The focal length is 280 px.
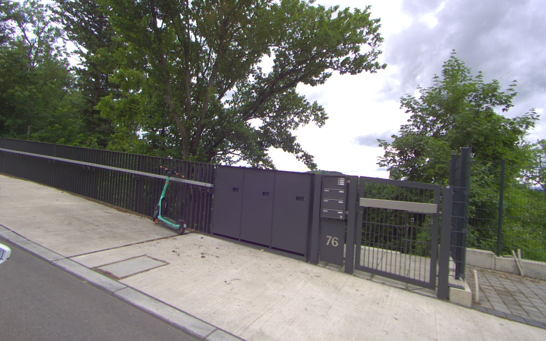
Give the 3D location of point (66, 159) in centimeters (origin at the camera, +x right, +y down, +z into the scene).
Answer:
(-634, -55, 856)

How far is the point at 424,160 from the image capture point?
893cm

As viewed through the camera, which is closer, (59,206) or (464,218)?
(464,218)

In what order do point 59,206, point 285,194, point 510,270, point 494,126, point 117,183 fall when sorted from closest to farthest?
point 285,194 < point 510,270 < point 59,206 < point 117,183 < point 494,126

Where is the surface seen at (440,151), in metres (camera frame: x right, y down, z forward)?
(4.47, -0.68, 7.53)

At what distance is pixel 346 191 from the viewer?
4.56m

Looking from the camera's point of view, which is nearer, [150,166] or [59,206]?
[59,206]

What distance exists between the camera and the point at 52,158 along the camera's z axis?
861 cm

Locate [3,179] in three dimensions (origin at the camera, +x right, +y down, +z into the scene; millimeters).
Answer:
(-8848, 54, 9184)

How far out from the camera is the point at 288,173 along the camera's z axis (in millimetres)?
5042

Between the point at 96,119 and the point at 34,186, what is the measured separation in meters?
13.4

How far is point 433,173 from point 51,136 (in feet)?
69.0

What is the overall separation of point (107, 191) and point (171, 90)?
10.4 feet

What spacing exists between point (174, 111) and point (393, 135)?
23.7ft

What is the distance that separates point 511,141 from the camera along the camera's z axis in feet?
29.0

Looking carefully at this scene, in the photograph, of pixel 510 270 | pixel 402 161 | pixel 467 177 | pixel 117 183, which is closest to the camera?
pixel 467 177

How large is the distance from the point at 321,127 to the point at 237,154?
3.05 meters

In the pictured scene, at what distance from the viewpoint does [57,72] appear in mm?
27183

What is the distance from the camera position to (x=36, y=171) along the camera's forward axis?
9.38 meters

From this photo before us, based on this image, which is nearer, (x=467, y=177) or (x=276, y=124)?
(x=467, y=177)

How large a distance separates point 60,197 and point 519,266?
10.9 meters

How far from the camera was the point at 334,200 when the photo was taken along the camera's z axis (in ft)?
15.2

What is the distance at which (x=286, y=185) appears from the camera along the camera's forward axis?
503 cm
